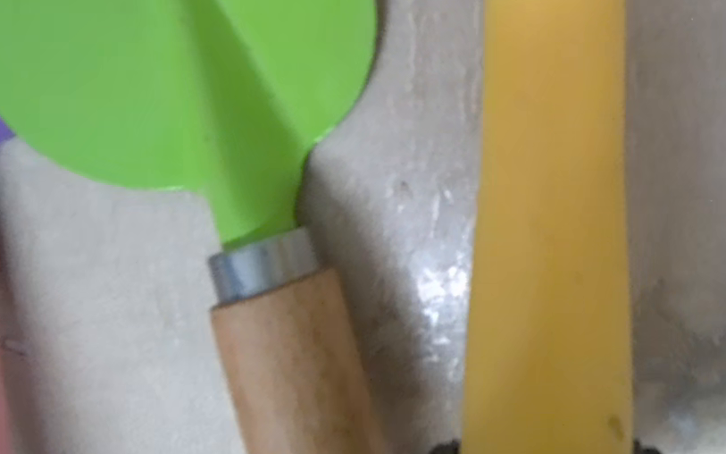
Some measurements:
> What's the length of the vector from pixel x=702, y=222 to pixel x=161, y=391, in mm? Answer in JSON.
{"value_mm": 124}
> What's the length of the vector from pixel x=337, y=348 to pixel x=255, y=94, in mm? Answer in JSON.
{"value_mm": 46}
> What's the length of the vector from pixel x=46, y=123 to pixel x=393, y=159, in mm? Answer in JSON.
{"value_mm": 63}
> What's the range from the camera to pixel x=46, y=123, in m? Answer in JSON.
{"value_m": 0.131}
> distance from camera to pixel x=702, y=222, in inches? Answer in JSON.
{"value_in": 3.8}
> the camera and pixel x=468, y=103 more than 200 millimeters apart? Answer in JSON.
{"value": false}
